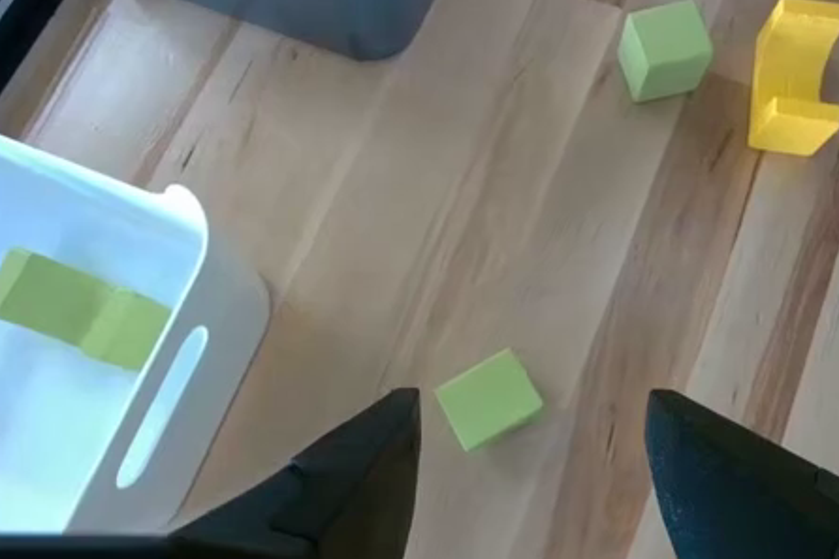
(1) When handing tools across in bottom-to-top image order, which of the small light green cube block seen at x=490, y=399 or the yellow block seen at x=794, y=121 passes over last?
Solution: The yellow block
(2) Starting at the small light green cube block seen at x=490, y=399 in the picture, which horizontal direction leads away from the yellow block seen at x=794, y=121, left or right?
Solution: Left
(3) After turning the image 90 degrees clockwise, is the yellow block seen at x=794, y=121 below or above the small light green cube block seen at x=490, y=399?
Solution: Below
